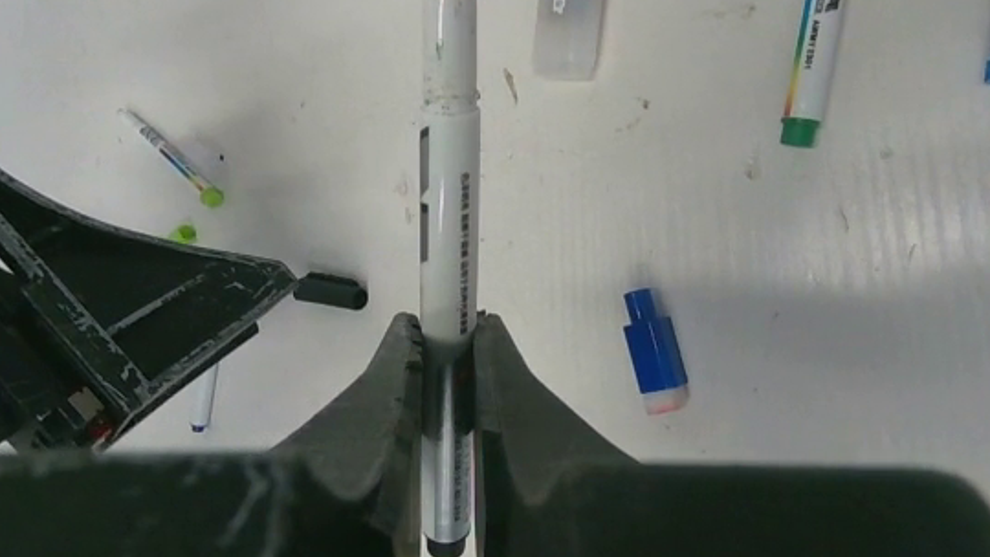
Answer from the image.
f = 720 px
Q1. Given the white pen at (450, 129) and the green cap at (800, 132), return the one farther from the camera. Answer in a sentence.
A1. Of the white pen at (450, 129) and the green cap at (800, 132), the more distant from the viewpoint is the green cap.

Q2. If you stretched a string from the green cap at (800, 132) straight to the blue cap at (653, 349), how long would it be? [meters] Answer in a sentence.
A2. The vector from the green cap at (800, 132) to the blue cap at (653, 349) has a length of 0.078 m.

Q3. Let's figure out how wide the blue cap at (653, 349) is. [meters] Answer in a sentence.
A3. The estimated width of the blue cap at (653, 349) is 0.015 m.

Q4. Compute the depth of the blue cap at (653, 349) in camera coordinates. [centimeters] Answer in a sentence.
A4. Measured from the camera, the blue cap at (653, 349) is 22.7 cm away.

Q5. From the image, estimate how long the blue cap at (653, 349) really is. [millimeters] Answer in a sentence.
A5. Measured end to end, the blue cap at (653, 349) is approximately 39 mm.

